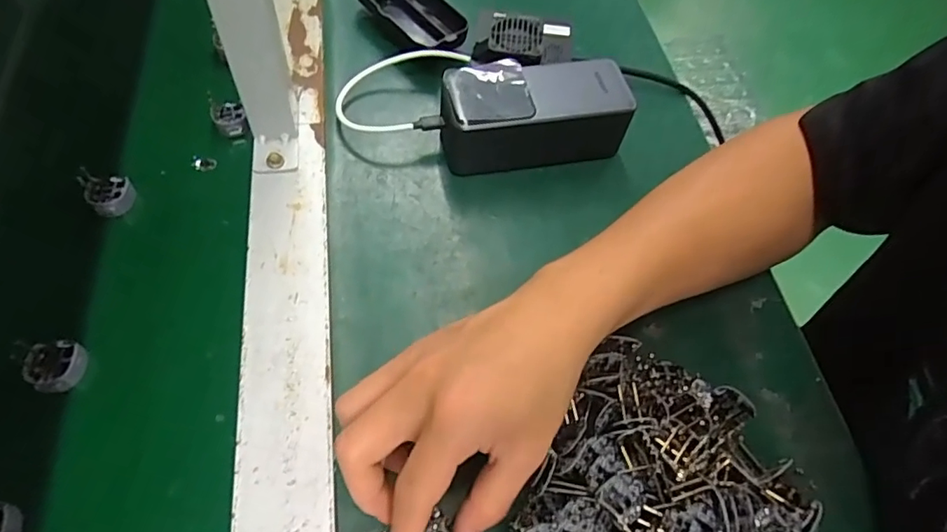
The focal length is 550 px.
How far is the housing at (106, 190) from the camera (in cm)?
37.1
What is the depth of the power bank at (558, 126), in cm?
40.0
